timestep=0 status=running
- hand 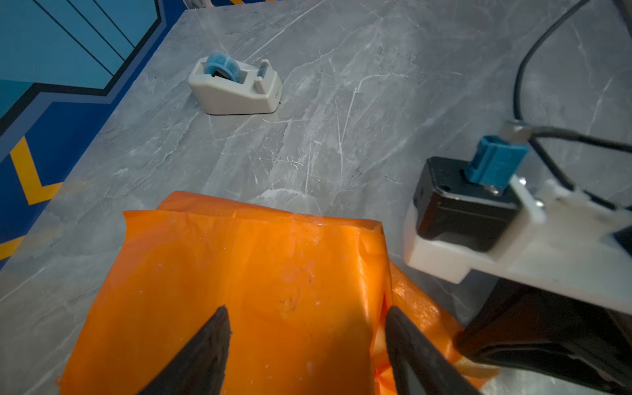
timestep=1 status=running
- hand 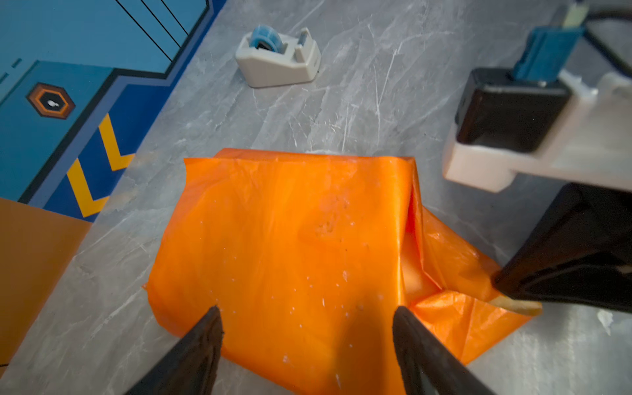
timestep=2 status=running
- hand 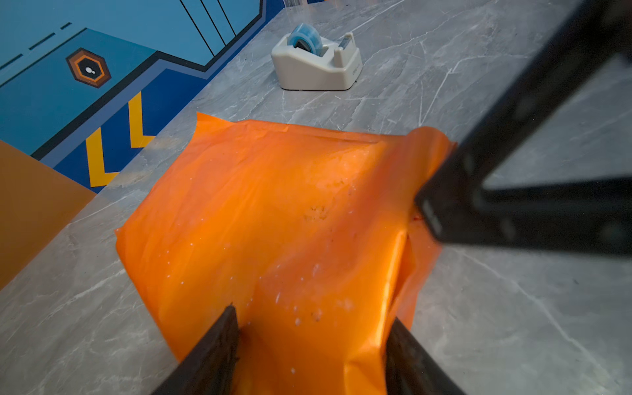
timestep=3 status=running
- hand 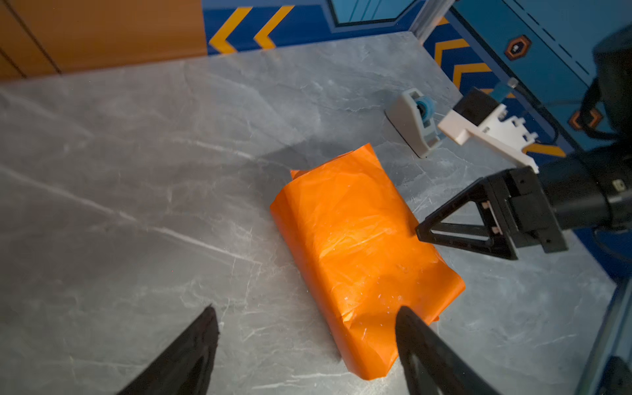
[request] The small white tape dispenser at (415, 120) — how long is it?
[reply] 4.4 in
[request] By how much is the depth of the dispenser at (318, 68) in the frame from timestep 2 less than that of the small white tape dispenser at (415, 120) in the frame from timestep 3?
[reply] 4.7 in
